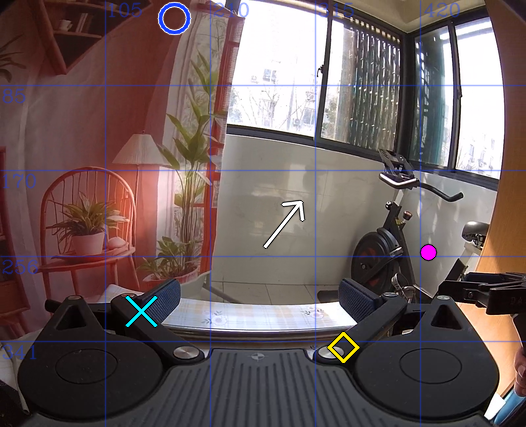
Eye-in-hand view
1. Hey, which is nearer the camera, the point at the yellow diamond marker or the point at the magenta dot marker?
The point at the yellow diamond marker is closer.
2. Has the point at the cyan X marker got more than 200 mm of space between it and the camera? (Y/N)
N
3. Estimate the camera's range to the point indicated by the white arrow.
It's 1589 mm away.
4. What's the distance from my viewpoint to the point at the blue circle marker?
Somewhere near 735 mm.
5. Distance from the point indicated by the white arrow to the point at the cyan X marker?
It's about 1550 mm.
